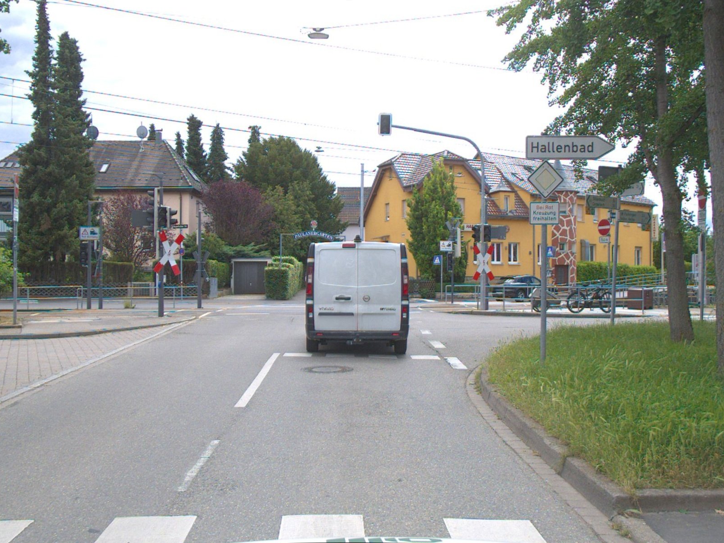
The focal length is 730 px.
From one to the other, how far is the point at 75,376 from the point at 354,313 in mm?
4479

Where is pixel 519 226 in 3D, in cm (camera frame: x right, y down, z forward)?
(1235, -332, 5753)

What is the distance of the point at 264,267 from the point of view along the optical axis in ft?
168

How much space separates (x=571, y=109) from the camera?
15.9 m

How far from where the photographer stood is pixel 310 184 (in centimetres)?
6388

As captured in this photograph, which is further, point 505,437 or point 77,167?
point 77,167

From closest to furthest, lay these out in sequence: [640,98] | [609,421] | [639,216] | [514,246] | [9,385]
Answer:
[609,421] → [9,385] → [640,98] → [639,216] → [514,246]

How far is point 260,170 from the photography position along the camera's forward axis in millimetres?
64738

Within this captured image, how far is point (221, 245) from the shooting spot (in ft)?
159

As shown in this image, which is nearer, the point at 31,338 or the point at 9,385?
the point at 9,385

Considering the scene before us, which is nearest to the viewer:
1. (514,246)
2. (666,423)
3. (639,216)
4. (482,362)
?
(666,423)

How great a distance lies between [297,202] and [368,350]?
4984 cm

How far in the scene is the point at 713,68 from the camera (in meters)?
8.44

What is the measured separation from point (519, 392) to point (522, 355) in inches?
136

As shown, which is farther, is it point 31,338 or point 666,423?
point 31,338

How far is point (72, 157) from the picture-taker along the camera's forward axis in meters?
40.4

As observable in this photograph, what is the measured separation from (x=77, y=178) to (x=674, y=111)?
3684cm

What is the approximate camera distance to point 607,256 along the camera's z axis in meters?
67.4

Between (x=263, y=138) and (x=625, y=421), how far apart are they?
64.3 meters

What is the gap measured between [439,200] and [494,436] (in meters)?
45.7

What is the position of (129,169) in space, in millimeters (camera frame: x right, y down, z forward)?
(-18039, -7519, 56333)

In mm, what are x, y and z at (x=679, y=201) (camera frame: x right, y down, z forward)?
(5540, -1166, 12870)

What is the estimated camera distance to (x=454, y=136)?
2667 centimetres
